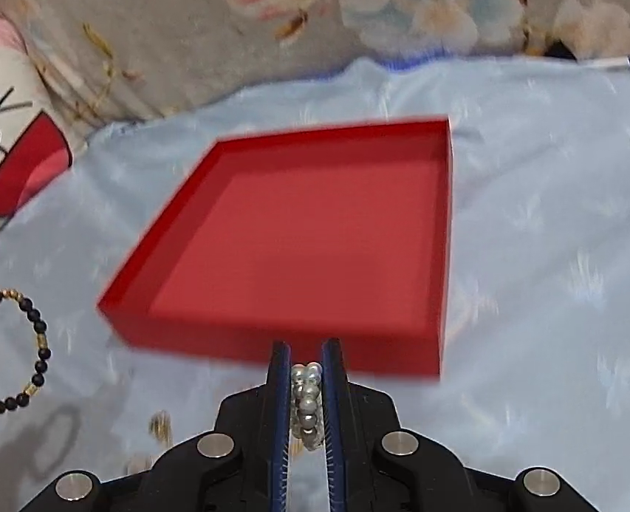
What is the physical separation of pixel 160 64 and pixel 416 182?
0.432m

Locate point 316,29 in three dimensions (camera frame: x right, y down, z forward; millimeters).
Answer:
(3, -293, 544)

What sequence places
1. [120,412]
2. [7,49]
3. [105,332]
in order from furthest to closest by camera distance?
[7,49], [105,332], [120,412]

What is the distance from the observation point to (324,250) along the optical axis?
1.226 ft

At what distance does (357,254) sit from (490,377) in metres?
0.148

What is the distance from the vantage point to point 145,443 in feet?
0.884

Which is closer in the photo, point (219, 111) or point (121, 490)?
point (121, 490)

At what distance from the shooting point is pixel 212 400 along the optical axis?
0.289 m

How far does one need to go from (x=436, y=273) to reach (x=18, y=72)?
691 mm

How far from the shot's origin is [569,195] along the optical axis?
0.354 m

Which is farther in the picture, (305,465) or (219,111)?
(219,111)

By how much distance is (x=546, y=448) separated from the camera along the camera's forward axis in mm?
211

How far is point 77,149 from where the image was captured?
2.134 ft

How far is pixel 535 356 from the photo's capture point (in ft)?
0.837

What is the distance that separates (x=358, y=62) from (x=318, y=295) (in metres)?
0.347

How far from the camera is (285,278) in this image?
1.184 ft

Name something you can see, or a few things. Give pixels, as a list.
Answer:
- pearl bracelet (306,400)

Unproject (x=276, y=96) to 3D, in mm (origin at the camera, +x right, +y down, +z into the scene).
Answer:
(-51, -212, 583)
